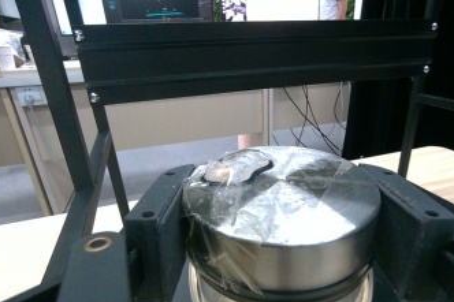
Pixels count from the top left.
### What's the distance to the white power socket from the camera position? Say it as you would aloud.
one hundred twenty-six centimetres

